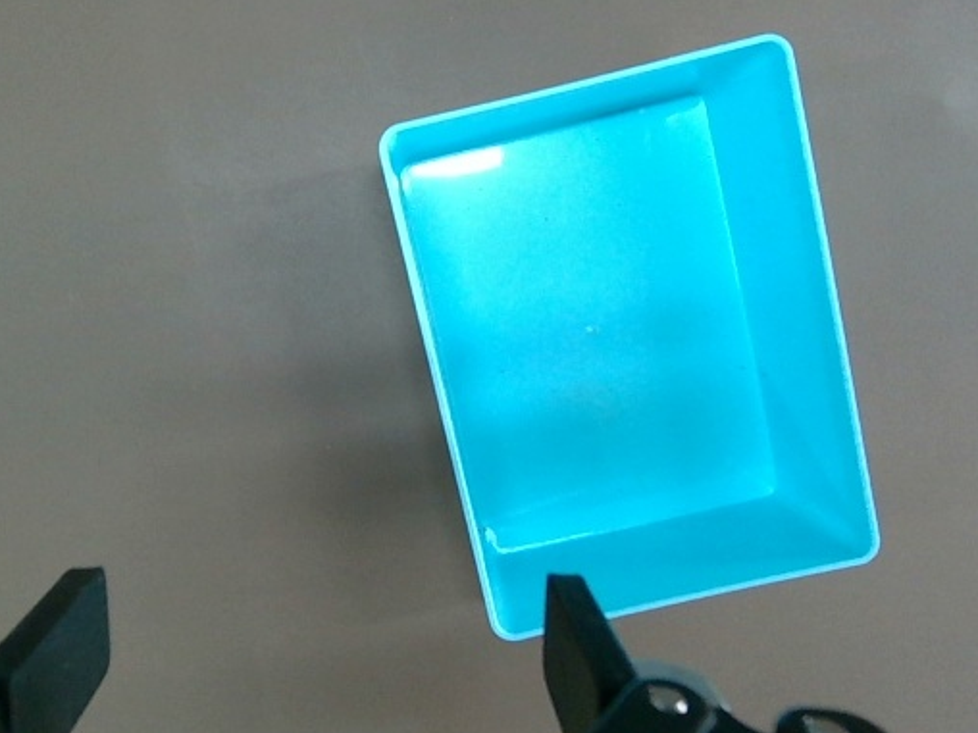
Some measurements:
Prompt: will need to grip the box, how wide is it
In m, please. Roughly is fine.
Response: About 0.26 m, judging by the image.

